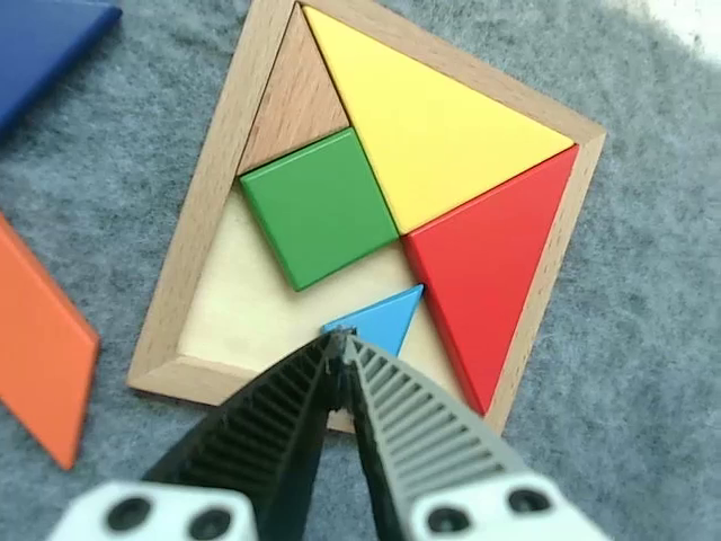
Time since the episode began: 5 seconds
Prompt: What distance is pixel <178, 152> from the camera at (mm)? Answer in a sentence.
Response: The camera is 140 mm from pixel <178, 152>.

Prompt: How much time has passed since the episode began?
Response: 5 seconds

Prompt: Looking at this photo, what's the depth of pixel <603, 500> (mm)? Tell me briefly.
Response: 204 mm.

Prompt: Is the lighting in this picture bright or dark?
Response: The lighting is bright, and the scene is easy to see.

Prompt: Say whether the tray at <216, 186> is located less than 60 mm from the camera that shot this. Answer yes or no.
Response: No.

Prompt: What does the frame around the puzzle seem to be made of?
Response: It seems to be made of light-coloured wood.

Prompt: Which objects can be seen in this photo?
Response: A wooden tray holding coloured puzzle pieces, two more pieces outside it, and a two-fingered gripper.

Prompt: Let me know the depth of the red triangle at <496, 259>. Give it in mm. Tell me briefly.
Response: About 164 mm.

